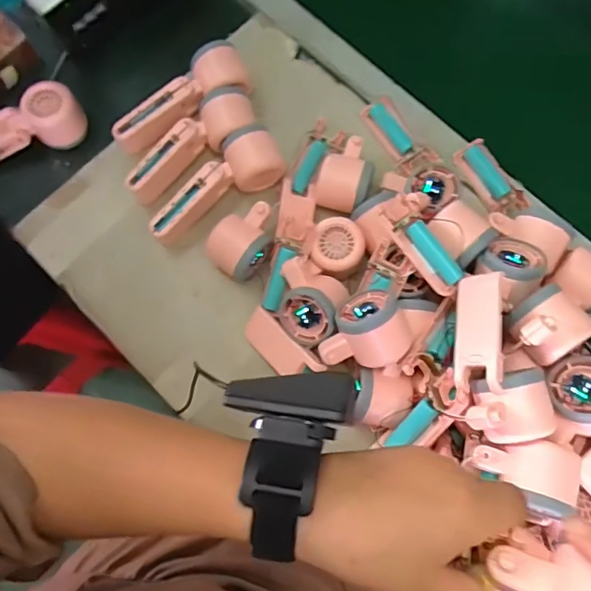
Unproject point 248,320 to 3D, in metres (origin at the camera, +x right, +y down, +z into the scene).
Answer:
(-0.050, 0.026, 0.540)

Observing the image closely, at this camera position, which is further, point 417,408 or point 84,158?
point 84,158

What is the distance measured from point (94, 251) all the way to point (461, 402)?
413mm

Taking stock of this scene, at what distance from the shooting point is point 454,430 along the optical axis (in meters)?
0.504

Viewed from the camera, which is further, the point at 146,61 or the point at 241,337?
the point at 146,61

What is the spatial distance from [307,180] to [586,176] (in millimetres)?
343

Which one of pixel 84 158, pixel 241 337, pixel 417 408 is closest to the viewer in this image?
pixel 417 408

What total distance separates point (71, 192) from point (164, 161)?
0.117 m

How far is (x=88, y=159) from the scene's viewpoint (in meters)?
0.611

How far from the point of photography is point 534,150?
2.084 ft

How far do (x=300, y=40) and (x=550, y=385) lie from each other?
46.6 cm

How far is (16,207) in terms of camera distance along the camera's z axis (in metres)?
0.568

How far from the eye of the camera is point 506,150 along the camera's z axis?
0.641 metres

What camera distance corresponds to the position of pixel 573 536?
22.3 centimetres

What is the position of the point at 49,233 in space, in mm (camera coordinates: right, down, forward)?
(-276, -70, 571)

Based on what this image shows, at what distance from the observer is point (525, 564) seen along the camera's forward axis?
9.44 inches

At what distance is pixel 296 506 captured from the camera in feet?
0.766

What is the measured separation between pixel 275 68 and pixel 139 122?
17.0 cm

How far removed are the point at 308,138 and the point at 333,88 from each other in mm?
72

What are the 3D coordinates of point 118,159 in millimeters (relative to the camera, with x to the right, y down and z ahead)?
(-200, -154, 575)

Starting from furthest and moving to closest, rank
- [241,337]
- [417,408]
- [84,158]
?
[84,158], [241,337], [417,408]

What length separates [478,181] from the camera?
568mm

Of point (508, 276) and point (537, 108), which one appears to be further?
point (537, 108)
